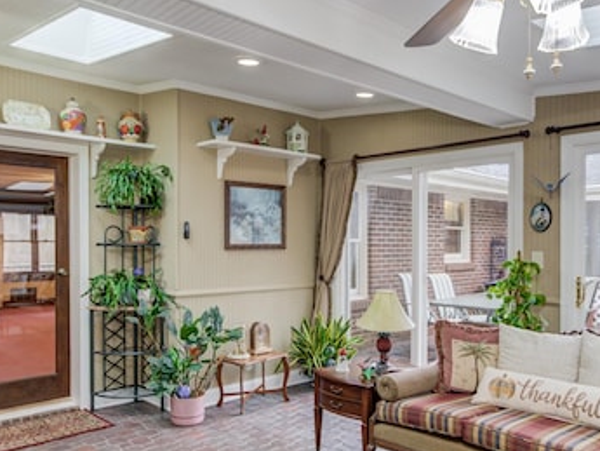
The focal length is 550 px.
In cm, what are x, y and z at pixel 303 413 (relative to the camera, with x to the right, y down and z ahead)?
(3, 158, 453)

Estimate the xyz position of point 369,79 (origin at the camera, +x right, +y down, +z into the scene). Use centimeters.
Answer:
(40, -84, 326)

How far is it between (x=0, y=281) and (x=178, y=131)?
183 cm

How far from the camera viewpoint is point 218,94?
487 centimetres

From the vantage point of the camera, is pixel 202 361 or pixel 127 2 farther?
pixel 202 361

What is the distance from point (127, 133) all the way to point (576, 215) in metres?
3.62

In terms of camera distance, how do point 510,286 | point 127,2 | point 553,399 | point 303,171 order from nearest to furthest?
point 127,2, point 553,399, point 510,286, point 303,171

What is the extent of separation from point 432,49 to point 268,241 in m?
2.53

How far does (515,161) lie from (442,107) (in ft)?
3.14

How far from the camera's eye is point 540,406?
2858 mm

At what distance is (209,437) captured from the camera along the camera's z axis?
3.94m

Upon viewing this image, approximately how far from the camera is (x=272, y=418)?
439 cm

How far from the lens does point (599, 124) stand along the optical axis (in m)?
3.99

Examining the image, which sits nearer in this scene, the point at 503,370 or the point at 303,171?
the point at 503,370

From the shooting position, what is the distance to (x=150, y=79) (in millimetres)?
4632

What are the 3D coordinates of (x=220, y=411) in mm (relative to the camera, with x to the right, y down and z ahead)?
(-674, 1575, 4567)

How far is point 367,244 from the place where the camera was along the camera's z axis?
6074 mm

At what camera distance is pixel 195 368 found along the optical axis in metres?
4.43

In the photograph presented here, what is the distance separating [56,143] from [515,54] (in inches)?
136

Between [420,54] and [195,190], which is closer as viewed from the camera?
[420,54]

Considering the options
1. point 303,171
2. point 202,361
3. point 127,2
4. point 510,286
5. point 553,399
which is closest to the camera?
point 127,2

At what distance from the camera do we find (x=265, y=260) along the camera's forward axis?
5.29 metres

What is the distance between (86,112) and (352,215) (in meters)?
2.77
